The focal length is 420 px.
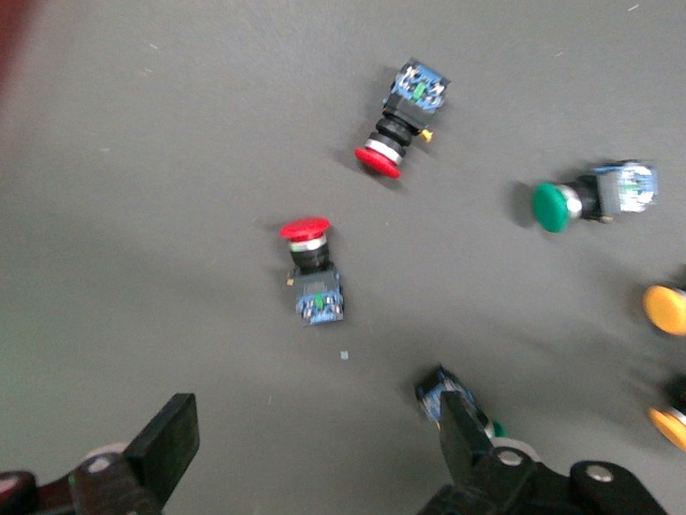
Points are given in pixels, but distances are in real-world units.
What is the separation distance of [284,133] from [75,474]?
0.856ft

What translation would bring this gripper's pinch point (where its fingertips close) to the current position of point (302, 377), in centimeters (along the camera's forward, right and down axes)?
(19.5, -2.7, 3.7)

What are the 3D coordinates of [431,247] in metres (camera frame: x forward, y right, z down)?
(0.334, 0.068, -0.012)

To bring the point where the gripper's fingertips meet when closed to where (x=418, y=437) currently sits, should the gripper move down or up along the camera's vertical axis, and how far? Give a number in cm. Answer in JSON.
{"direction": "down", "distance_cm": 9.5}

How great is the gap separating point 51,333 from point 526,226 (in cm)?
40.4

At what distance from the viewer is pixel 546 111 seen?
1.018 ft

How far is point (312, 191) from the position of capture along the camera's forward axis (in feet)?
1.063

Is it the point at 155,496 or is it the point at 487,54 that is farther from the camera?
the point at 487,54

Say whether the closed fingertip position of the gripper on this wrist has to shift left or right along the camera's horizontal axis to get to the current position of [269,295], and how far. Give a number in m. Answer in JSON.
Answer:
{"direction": "left", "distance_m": 0.053}

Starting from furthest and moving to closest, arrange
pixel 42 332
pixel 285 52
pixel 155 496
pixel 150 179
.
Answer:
pixel 42 332, pixel 150 179, pixel 285 52, pixel 155 496

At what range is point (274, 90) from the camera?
30.7 cm

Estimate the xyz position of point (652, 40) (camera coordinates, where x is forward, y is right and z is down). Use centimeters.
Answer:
(29.9, 22.2, -16.1)

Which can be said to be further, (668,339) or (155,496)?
(668,339)

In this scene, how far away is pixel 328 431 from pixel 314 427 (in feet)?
0.043

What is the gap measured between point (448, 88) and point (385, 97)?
47mm

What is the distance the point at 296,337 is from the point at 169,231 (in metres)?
0.134

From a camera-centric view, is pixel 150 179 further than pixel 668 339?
No

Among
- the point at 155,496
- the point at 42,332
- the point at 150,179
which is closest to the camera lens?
the point at 155,496

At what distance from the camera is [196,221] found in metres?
0.329

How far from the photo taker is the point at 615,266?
1.107ft

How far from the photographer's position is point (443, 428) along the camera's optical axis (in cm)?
14.5

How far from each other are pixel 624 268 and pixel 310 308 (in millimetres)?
258

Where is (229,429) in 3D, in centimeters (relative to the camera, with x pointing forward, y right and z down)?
(37.1, -10.4, 15.0)

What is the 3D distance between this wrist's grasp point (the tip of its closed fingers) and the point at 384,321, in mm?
189

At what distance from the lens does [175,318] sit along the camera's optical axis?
1.139 ft

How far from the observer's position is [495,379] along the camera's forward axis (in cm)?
35.9

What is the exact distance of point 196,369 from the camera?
0.357 meters
